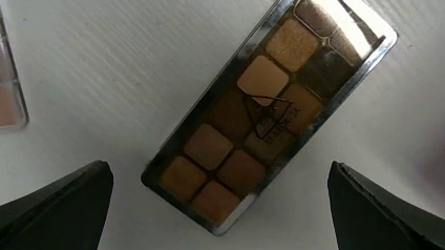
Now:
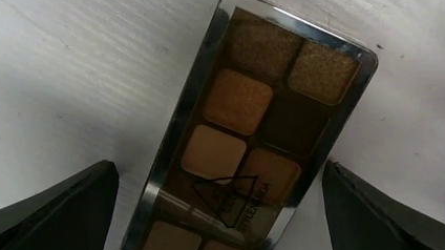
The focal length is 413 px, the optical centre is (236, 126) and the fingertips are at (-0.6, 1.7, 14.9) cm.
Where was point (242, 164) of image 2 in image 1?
[282, 92]
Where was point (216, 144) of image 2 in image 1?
[268, 72]
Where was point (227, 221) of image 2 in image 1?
[259, 132]
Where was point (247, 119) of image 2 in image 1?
[294, 59]
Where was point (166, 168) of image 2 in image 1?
[226, 82]
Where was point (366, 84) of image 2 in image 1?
[382, 58]
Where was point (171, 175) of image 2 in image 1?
[228, 88]
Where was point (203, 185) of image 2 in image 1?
[250, 101]
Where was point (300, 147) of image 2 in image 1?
[325, 92]
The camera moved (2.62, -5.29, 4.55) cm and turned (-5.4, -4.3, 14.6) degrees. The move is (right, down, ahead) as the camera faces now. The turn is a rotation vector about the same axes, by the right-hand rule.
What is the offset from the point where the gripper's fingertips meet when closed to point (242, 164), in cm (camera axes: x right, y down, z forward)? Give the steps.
In image 1: (282, 92)
Lens distortion: small
Corrected for the turn = (282, 92) rotated by (5.4, 4.3, -14.6) degrees = (299, 37)
Parallax in y = 37 - 164 = -127 px
Pixels from centre = 37 - 126 = -89 px
Depth = (focal length × move down - pixels from centre × move ahead) / parallax = (413 × (-5.29) - (-89) × 4.55) / (-127) = (-2184.77 - (-404.95)) / (-127) = -1779.82 / (-127) = 14.0 cm
Right of the camera = (x - centre x) × depth / focal length = (242 - 236) × 14.0 / 413 = 0.2 cm
Down from the camera = (y - centre y) × depth / focal length = (164 - 126) × 14.0 / 413 = 1.3 cm
Offset = (right, down, depth) - fingertips = (0.2, 1.3, 14.0) - (-0.6, 1.7, 14.9) = (0.8, -0.4, -0.9) cm
If I closed now, would that point be between the fingertips? yes
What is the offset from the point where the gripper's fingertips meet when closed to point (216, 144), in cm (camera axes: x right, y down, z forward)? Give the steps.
In image 1: (268, 72)
Lens distortion: small
Corrected for the turn = (268, 72) rotated by (5.4, 4.3, -14.6) degrees = (280, 21)
Parallax in y = 21 - 144 = -123 px
Pixels from centre = 21 - 126 = -105 px
Depth = (focal length × move down - pixels from centre × move ahead) / parallax = (413 × (-5.29) - (-105) × 4.55) / (-123) = (-2184.77 - (-477.75)) / (-123) = -1707.02 / (-123) = 13.9 cm
Right of the camera = (x - centre x) × depth / focal length = (216 - 236) × 13.9 / 413 = -0.7 cm
Down from the camera = (y - centre y) × depth / focal length = (144 - 126) × 13.9 / 413 = 0.6 cm
Offset = (right, down, depth) - fingertips = (-0.7, 0.6, 13.9) - (-0.6, 1.7, 14.9) = (-0.1, -1.1, -1.0) cm
If I closed now, would that point be between the fingertips? maybe
